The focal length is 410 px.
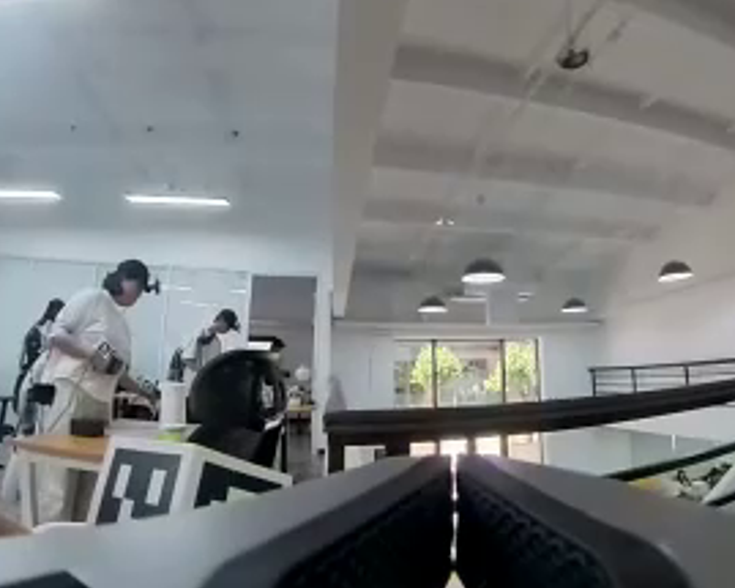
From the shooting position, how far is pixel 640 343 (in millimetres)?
6383

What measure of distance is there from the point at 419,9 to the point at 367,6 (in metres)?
2.203

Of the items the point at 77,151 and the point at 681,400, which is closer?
the point at 681,400

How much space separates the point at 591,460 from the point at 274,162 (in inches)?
289.64

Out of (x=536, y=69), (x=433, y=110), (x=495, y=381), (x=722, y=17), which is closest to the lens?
(x=722, y=17)

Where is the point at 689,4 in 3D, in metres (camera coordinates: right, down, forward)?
(2.378, -2.218, 2.070)

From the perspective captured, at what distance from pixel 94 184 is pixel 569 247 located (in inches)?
310.84

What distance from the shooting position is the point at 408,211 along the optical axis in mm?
6154

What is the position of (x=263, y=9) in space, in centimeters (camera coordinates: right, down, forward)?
(-90.2, -219.0, 284.0)

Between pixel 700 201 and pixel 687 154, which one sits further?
pixel 700 201

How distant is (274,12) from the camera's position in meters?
2.861

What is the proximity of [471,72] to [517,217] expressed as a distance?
10.665ft

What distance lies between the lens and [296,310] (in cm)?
580.9

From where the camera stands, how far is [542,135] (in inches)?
170.72

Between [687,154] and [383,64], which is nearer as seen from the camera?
[383,64]

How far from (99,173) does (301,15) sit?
4.290m

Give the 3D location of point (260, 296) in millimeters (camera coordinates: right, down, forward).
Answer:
(-1473, 47, 5771)

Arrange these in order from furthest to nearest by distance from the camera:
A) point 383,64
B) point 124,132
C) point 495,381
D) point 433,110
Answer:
1. point 495,381
2. point 124,132
3. point 433,110
4. point 383,64

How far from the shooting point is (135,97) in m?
4.017

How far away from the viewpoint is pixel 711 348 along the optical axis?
201.44 inches

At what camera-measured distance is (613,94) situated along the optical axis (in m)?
3.508

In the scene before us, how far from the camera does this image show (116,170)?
216.40 inches

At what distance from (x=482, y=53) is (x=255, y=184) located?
372.5 cm
